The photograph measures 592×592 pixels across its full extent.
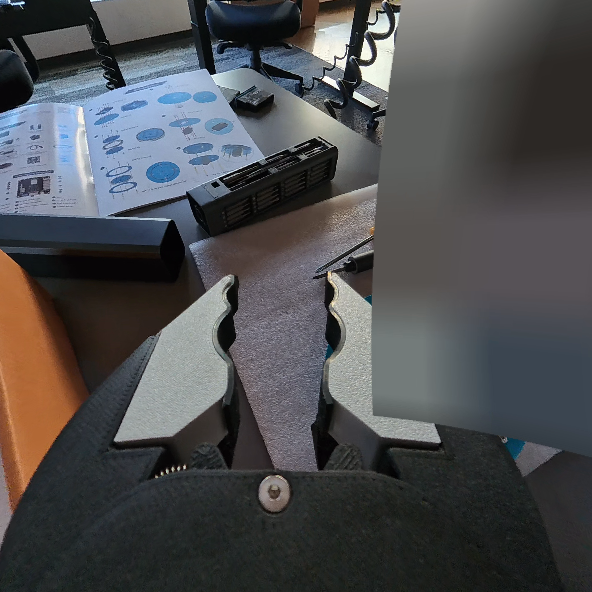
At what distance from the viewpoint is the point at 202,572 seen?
0.131 feet

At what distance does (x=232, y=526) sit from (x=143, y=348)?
0.195 feet

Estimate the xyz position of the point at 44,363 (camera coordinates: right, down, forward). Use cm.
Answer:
(-14.9, 4.0, 15.5)

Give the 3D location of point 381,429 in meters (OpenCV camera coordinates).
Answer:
(0.020, 0.031, 0.065)

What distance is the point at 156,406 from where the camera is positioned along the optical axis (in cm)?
6.8

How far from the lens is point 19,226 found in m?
0.22

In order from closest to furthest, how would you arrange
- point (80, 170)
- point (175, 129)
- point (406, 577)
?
1. point (406, 577)
2. point (80, 170)
3. point (175, 129)

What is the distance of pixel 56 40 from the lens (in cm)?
208.6

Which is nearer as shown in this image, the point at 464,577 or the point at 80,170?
the point at 464,577

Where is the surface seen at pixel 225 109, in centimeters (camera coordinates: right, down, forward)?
(-10.8, -28.1, 41.5)

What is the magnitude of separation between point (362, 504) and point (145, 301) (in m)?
0.24

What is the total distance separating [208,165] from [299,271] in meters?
0.20

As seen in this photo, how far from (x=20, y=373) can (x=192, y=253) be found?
0.16 m

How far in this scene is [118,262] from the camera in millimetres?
224

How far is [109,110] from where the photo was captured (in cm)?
40.0

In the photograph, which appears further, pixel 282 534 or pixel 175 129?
pixel 175 129

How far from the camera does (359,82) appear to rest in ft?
6.40

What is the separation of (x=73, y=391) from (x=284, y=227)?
0.731 feet

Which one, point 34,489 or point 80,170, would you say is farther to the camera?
point 80,170

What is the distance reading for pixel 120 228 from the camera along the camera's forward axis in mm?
224

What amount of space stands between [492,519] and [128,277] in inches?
10.79

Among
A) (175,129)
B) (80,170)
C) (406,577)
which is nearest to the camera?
(406,577)

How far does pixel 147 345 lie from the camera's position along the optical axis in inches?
3.41
